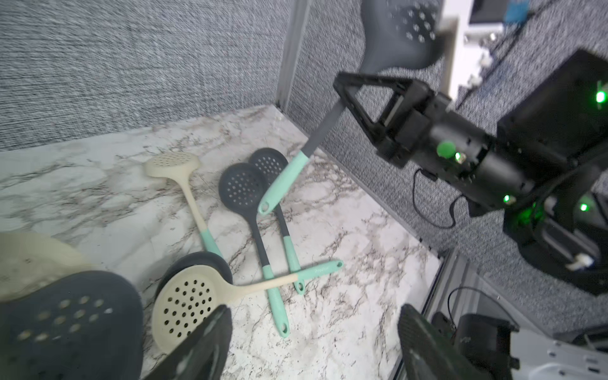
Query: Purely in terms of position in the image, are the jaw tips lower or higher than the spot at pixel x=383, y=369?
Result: Higher.
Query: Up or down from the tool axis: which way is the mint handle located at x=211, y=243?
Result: Down.
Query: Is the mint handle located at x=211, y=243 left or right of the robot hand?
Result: Left!
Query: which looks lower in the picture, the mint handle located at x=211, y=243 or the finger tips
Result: The finger tips.
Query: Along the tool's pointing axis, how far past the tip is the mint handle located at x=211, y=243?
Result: 230 millimeters forward.
